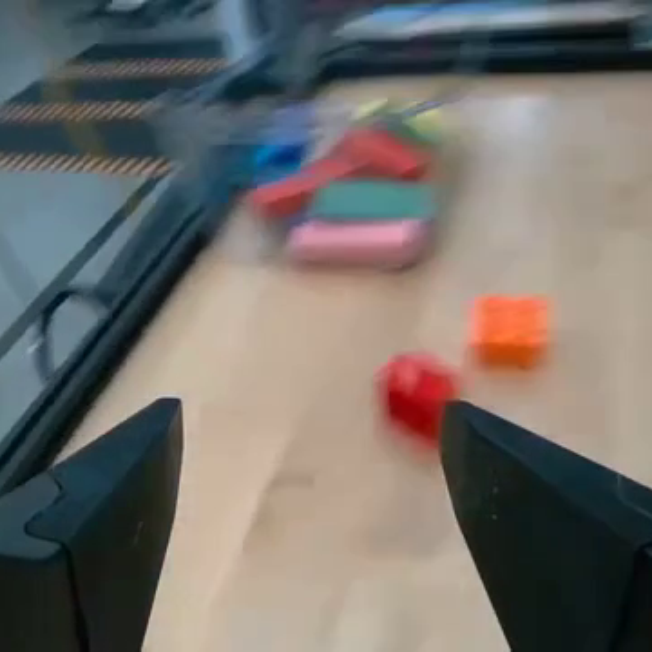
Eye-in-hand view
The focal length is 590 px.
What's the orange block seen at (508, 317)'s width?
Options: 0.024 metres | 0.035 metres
0.035 metres
